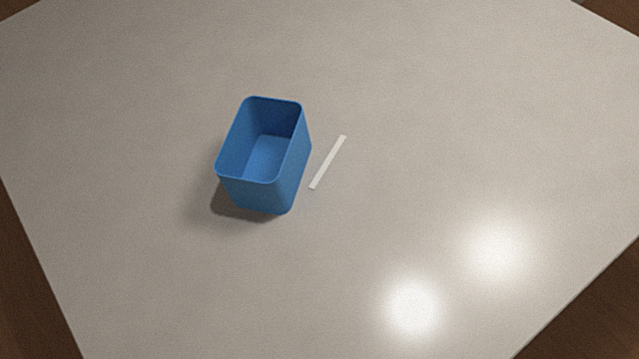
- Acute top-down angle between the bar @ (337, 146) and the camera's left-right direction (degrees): 61
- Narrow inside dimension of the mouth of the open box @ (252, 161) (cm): 8
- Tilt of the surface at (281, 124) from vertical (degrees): 0
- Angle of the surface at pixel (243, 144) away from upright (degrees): 0
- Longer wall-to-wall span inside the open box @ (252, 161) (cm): 13
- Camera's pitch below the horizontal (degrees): 59
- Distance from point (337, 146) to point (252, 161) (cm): 13
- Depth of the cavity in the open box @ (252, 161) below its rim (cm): 9
